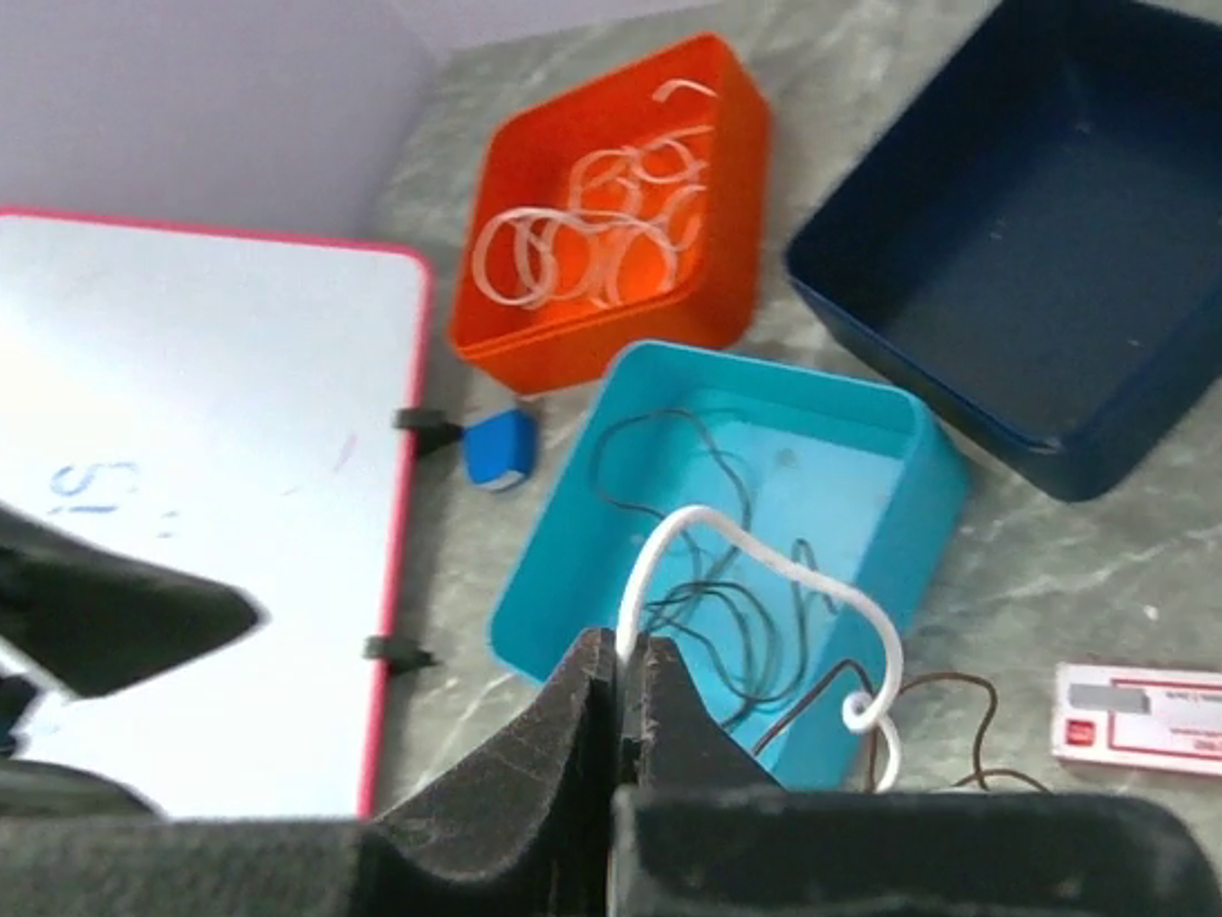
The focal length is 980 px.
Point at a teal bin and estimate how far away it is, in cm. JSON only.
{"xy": [808, 449], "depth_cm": 49.3}
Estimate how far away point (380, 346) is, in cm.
64.2
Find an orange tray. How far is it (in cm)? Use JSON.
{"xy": [543, 346], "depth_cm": 56.6}
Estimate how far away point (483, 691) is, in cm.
56.0
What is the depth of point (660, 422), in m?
0.536
